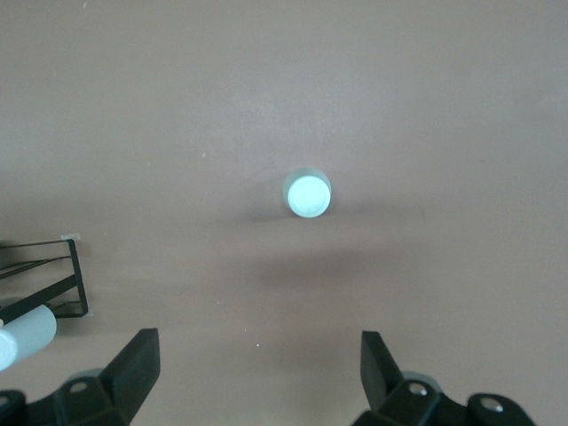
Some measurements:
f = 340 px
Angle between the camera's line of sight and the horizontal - 81°
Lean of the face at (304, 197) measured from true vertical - 88°
